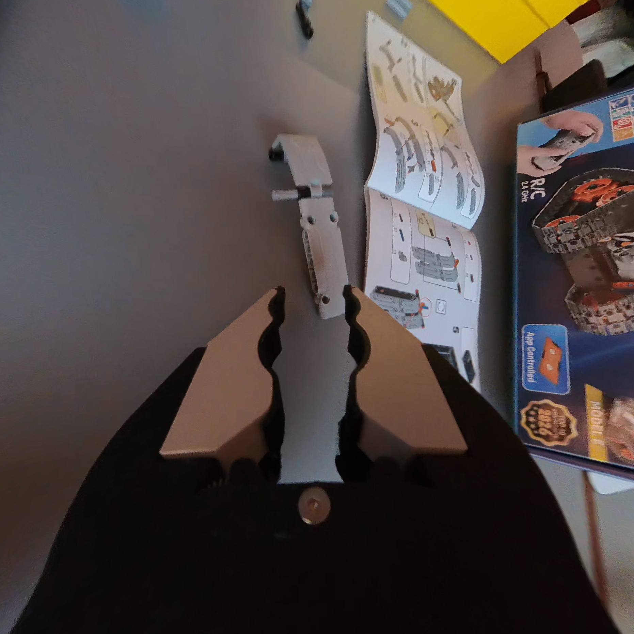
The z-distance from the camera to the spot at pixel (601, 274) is 207mm.
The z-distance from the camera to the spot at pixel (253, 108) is 179mm.
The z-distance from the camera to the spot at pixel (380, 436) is 67mm.
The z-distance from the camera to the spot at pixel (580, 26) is 1572mm.
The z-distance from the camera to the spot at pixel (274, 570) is 43mm.
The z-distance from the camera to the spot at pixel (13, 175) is 121mm.
